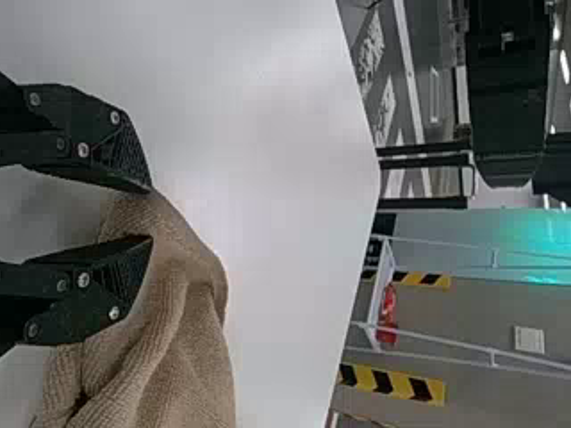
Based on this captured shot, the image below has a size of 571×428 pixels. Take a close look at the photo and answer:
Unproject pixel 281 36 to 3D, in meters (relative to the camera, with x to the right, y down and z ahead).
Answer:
(-0.005, -0.185, 0.400)

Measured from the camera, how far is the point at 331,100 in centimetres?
52.1

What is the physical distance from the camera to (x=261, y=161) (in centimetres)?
37.0

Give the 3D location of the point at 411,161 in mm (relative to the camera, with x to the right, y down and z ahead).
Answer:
(757, -317, 2330)

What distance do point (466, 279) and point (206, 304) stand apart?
7.396 feet

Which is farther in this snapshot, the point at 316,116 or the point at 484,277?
the point at 484,277

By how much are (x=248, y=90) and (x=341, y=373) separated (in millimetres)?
2053

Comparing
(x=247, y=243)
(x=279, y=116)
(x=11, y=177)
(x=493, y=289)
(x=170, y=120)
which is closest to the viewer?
(x=11, y=177)

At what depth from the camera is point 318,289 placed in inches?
19.15

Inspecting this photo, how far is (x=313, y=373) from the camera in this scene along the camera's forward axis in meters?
0.474

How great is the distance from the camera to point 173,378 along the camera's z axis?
0.249m

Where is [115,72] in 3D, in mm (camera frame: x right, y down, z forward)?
(-101, -84, 227)

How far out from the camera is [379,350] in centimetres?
202.0

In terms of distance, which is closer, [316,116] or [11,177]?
[11,177]

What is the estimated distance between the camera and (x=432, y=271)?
231.7 centimetres

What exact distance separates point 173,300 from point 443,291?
7.308 feet

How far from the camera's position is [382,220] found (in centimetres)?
273.9

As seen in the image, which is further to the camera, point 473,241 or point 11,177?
point 473,241

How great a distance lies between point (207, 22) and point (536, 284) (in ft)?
7.580

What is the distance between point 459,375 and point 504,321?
1.225 ft

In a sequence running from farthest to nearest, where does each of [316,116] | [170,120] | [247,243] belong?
[316,116]
[247,243]
[170,120]

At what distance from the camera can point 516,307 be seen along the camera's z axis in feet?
6.587

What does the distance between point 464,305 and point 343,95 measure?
190.9 centimetres
